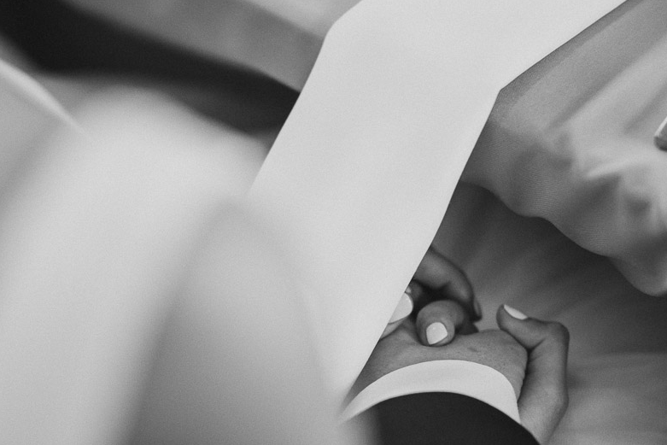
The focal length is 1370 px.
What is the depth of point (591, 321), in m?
0.861
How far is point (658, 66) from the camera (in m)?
0.725
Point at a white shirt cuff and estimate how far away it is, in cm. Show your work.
Pixel: (440, 382)
Edge pixels: (349, 401), (511, 383)
Apparent size = sqrt((511 - 349)**2 + (401 - 383)**2) = 163 px
Actual size ~ 9.3 cm
Depth = focal length * actual size / apparent size = 1370 * 9.3 / 163 = 78.2 cm
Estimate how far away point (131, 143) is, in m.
0.433
